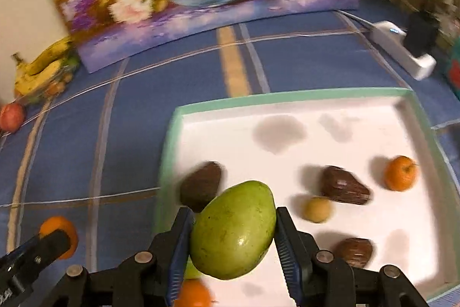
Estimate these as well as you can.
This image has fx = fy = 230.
Q: How much jaw opening does the green mango at (232, 233) require, in cm? Format: JSON
A: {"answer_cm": 3.6}
Q: How far does the camera sit from the power strip at (387, 35), in cm? Format: JSON
A: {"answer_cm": 27.5}
Q: Okay, the tray at (277, 140) versus the green mango at (232, 233): which one's closer to the camera? Format: JSON
A: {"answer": "green mango"}
